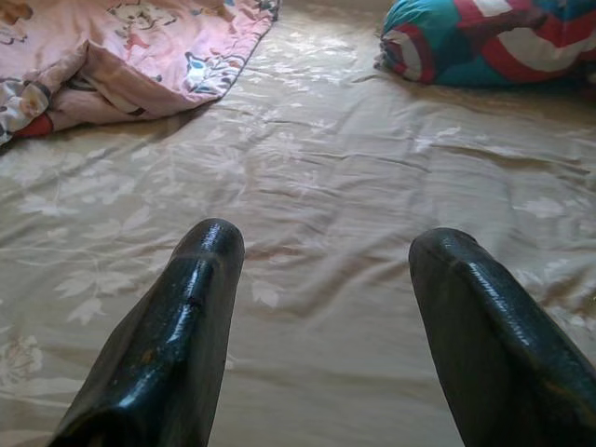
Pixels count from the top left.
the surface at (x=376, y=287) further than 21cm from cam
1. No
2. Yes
2. Yes
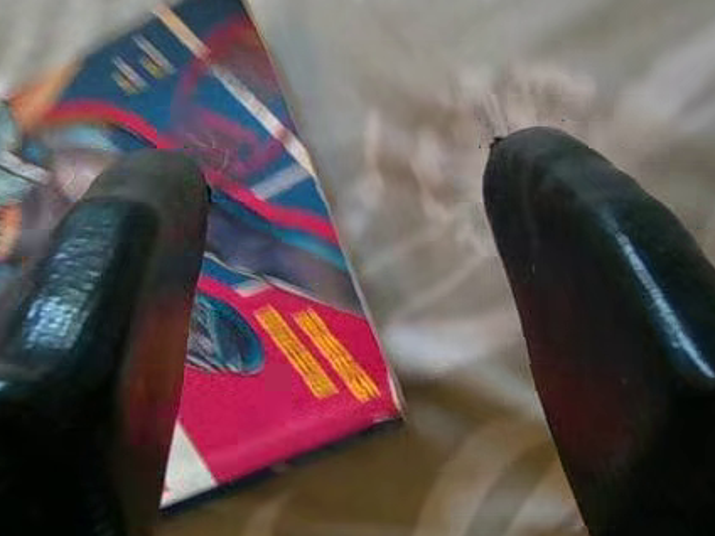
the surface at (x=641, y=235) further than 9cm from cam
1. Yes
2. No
2. No
